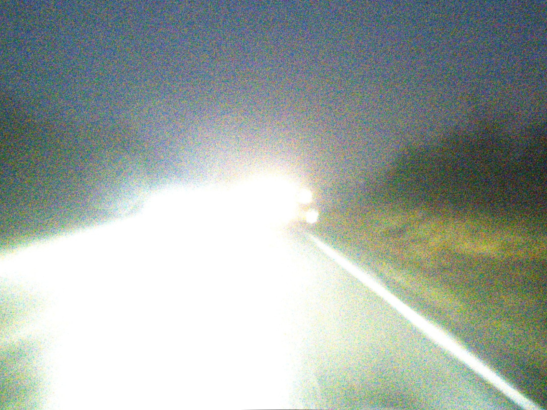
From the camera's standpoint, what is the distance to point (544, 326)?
7666 mm

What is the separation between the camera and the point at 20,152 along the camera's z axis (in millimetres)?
28178

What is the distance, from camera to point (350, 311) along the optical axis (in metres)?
8.02

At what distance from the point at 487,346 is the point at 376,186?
31.8 meters

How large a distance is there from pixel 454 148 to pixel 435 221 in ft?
12.1

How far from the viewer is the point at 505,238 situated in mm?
15453

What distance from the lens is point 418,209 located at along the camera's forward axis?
28.1m

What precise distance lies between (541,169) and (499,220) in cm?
219

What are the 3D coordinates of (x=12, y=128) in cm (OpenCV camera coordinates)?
(-1301, -364, 2784)

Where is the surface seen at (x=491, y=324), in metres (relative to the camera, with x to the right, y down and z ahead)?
(2.97, 1.55, 7.46)

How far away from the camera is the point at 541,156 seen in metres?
16.5

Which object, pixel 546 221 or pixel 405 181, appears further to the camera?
pixel 405 181

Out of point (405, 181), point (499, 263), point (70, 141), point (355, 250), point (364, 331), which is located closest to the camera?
point (364, 331)

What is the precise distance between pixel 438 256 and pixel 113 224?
21977 mm

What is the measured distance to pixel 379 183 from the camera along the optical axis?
3764 centimetres

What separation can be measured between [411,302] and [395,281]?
7.24 feet

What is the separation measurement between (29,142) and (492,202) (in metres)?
22.4

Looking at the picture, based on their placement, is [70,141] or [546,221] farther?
[70,141]

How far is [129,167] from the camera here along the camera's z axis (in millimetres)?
42286

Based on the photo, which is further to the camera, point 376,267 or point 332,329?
point 376,267

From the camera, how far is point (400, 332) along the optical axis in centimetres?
674

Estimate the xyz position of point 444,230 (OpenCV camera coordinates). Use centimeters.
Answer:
(658, 95, 2107)

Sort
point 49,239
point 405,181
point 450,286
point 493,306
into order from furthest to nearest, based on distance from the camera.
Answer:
point 405,181
point 49,239
point 450,286
point 493,306
